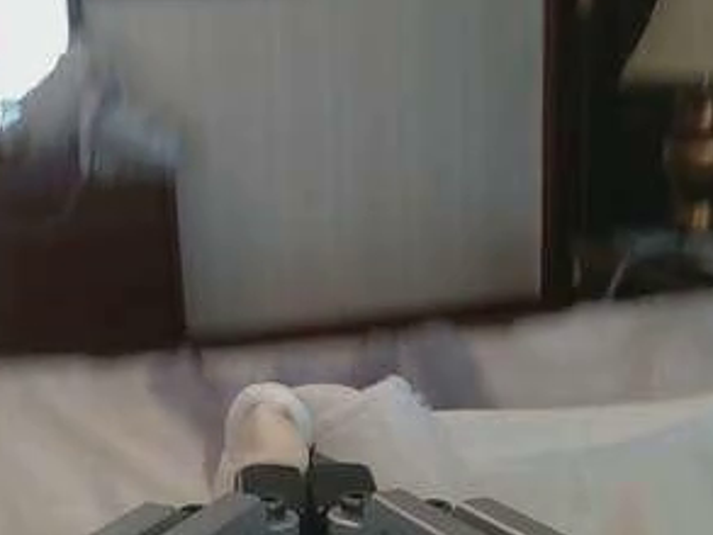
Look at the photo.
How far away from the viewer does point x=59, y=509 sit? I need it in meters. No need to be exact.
1.15 m

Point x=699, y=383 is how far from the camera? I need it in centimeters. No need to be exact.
150 cm

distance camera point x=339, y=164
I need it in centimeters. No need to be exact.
369 cm

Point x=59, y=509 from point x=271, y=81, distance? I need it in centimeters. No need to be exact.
258 cm

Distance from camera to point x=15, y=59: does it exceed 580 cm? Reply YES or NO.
NO

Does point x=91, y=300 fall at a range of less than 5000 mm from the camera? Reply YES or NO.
YES

